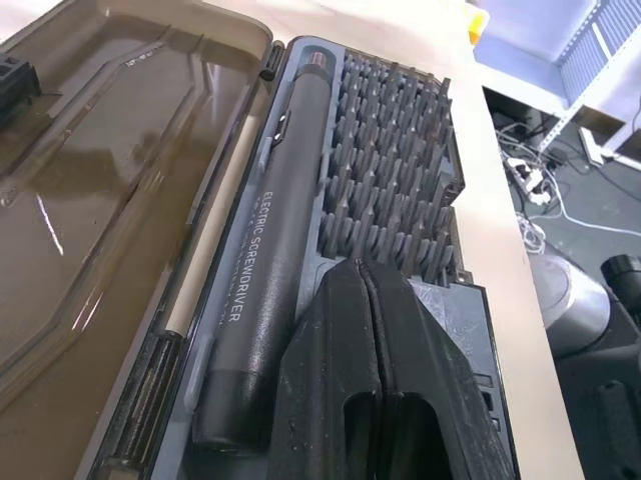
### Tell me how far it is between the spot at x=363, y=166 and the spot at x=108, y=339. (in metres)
0.091 metres

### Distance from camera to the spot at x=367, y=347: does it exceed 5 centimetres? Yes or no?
yes

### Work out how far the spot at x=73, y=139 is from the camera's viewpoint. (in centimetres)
12.8 centimetres

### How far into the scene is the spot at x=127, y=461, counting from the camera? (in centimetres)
7.3 centimetres

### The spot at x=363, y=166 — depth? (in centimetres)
13.5 centimetres

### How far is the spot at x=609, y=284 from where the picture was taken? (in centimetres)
40.1 centimetres

